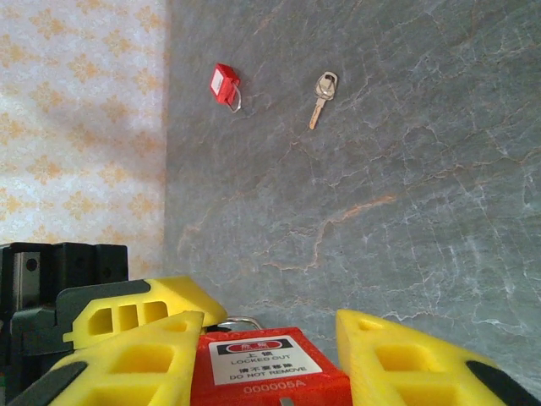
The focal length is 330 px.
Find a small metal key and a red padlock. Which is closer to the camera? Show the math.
Small metal key: at (325, 86), depth ≈ 29.7 cm
Red padlock: at (224, 82), depth ≈ 43.1 cm
Depths: 29.7 < 43.1
Closer: small metal key
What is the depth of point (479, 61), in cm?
19.2
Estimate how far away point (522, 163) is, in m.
0.174
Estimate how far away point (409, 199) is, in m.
0.229
